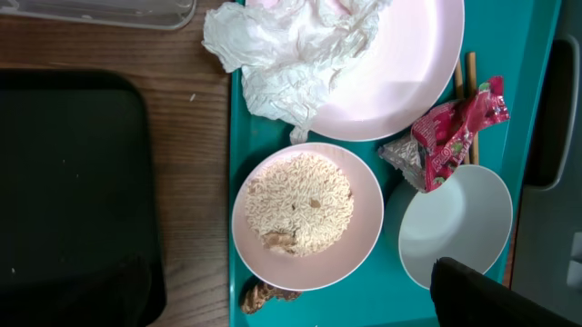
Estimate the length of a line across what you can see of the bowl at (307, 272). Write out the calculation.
Actual span ≈ 11.9 cm
Edge pixels: (252, 271), (362, 161)
Span in pixels = √((362 − 252)² + (271 − 161)²) = 156 px
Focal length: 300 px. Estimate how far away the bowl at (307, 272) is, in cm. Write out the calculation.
Distance from the camera = focal length × actual span / span in pixels = 300 × 11.9 / 156 = 22.9 cm
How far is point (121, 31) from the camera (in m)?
0.215
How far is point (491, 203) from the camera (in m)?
0.280
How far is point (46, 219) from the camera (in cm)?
22.6
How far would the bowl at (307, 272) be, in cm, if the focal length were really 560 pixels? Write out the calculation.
Distance from the camera = focal length × actual span / span in pixels = 560 × 11.9 / 156 = 42.7 cm
